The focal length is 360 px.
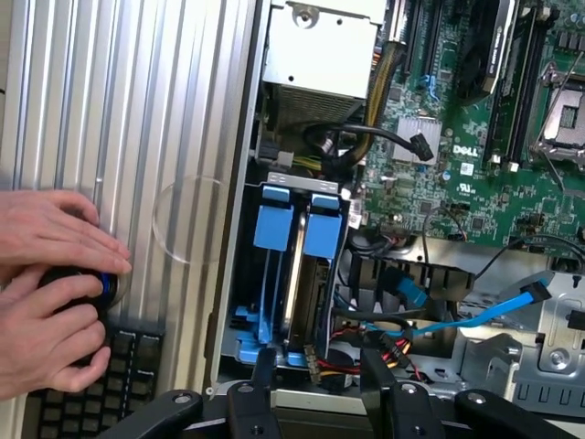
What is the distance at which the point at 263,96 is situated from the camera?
0.23 meters

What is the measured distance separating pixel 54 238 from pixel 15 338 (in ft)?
0.30

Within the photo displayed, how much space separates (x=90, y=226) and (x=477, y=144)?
1.328 ft

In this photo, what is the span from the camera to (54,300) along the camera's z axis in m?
0.30

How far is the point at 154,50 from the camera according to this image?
37.2cm

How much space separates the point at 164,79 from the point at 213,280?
0.722ft

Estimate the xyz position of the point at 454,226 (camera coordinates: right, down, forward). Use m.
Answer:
(0.172, 0.003, 0.378)

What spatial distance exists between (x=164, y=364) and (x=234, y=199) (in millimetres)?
275

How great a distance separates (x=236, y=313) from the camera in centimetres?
26.7

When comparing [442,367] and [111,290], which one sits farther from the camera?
[111,290]

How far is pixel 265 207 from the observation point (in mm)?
227

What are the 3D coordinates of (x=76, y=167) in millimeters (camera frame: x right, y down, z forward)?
(-228, -59, 377)

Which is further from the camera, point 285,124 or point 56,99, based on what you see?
point 56,99

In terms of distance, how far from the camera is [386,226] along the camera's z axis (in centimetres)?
36.9

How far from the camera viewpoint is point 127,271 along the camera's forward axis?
368 mm

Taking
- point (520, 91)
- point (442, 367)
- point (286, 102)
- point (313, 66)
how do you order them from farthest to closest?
1. point (520, 91)
2. point (442, 367)
3. point (286, 102)
4. point (313, 66)

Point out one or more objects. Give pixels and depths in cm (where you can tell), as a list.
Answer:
- keyboard (90, 393)
- disk (299, 273): 23.9 cm

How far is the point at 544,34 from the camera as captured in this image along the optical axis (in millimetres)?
358
